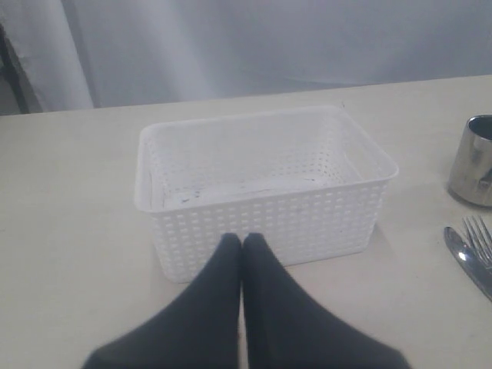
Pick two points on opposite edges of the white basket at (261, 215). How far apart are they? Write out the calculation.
Real span: about 20.0 cm
Opposite edges: (136, 207), (392, 179)
Apparent span = sqrt((392 - 136)^2 + (207 - 179)^2) = 258 px
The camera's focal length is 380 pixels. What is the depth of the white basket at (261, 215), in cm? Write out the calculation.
Depth = focal length * real span / apparent span = 380 * 20.0 / 258 = 29.5 cm
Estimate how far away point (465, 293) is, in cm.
31.8
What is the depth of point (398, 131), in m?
0.554
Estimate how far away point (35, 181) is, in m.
0.489
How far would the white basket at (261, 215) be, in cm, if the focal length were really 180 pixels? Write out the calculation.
Depth = focal length * real span / apparent span = 180 * 20.0 / 258 = 14.0 cm
